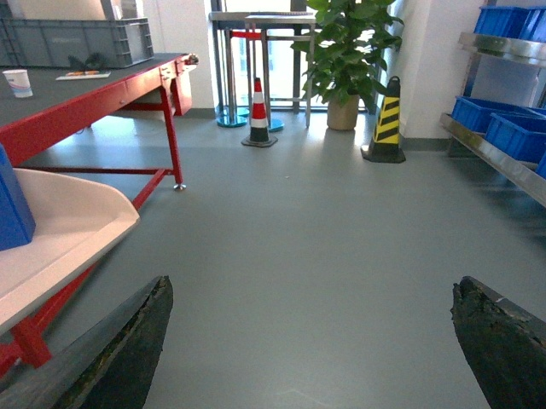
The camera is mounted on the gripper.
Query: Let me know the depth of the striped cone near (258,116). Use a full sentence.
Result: The camera is separated from the striped cone near (258,116) by 295.2 cm.
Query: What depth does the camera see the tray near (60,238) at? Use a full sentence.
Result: The camera is separated from the tray near (60,238) by 29.1 cm.
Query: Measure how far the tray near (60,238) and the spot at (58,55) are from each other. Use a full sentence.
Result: The Euclidean distance from the tray near (60,238) to the spot at (58,55) measures 191.7 cm.
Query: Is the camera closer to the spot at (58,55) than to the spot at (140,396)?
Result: no
